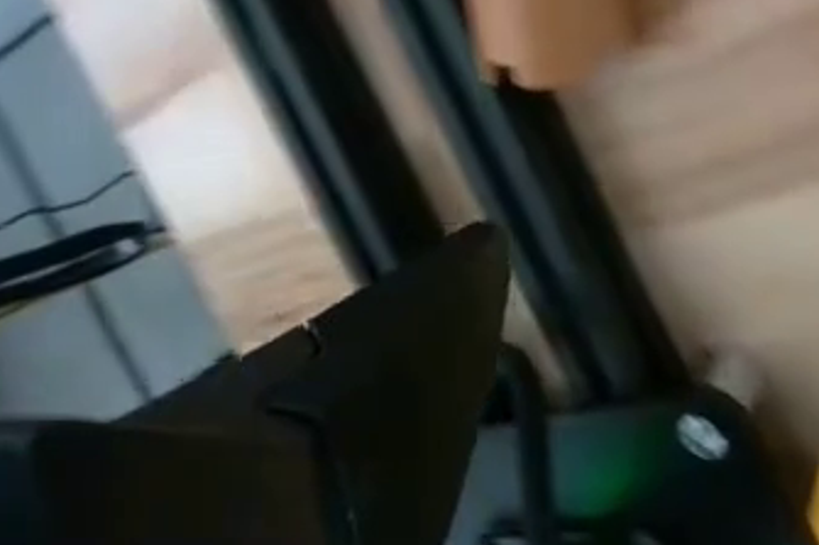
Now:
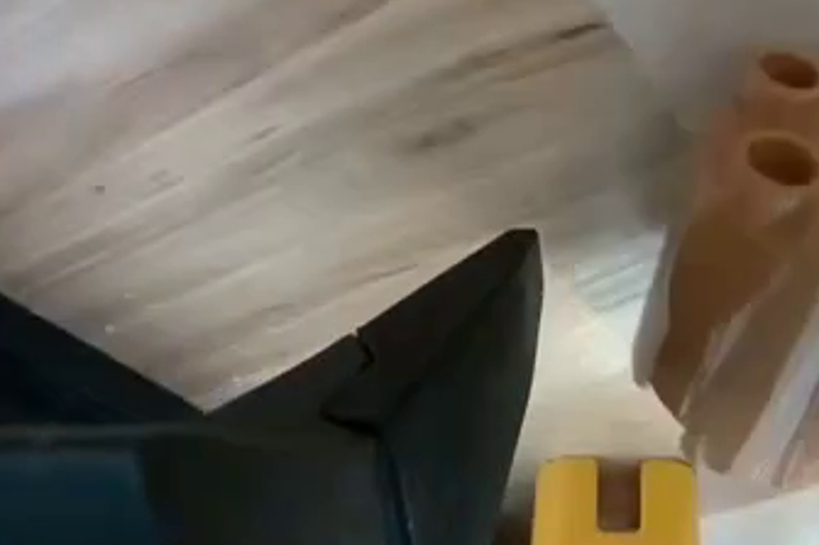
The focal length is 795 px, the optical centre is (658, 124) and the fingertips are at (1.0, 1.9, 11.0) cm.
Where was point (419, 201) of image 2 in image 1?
out of view
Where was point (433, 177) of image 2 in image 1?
out of view
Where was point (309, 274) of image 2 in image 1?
[775, 128]
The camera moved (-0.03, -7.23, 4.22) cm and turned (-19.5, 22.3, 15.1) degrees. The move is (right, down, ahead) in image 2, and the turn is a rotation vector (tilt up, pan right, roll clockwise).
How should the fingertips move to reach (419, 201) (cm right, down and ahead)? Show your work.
In image 1: out of view, so can't triangulate
Depth by eye ≈ 10.5 cm
Right of the camera = (x − centre x) × depth ÷ focal length = (419 − 658) × 10.5 ÷ 795 = -3.2 cm
Down from the camera = (y − centre y) × depth ÷ focal length = (201 − 124) × 10.5 ÷ 795 = 1.0 cm
From the fingertips = (right, down, depth) − fingertips = (-3.2, 1.0, 10.5) − (1.0, 1.9, 11.0) = (-4.2, -0.9, -0.5) cm
Is that point where the fingertips would close? maybe
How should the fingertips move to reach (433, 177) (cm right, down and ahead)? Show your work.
In image 1: out of view, so can't triangulate
Depth by eye ≈ 10.2 cm
Right of the camera = (x − centre x) × depth ÷ focal length = (433 − 658) × 10.2 ÷ 795 = -2.9 cm
Down from the camera = (y − centre y) × depth ÷ focal length = (177 − 124) × 10.2 ÷ 795 = 0.7 cm
From the fingertips = (right, down, depth) − fingertips = (-2.9, 0.7, 10.2) − (1.0, 1.9, 11.0) = (-3.9, -1.2, -0.8) cm
Is that point where the fingertips would close? maybe
